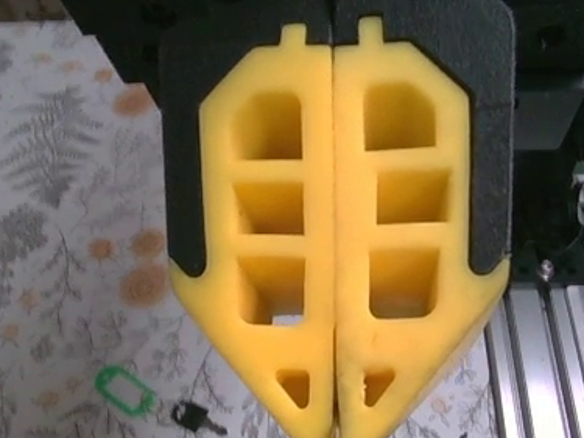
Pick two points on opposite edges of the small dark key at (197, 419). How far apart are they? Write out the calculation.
True size ~ 4.3 cm
Opposite edges: (173, 407), (227, 434)
Size in pixels = sqrt((227 - 173)**2 + (434 - 407)**2) = 60 px
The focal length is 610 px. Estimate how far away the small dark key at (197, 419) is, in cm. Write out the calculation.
Distance = focal length * true size / size in pixels = 610 * 4.3 / 60 = 43.7 cm
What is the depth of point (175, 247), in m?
0.091
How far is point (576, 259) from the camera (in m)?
0.458
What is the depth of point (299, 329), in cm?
8.9
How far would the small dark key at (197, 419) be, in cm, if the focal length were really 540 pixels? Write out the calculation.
Distance = focal length * true size / size in pixels = 540 * 4.3 / 60 = 38.7 cm
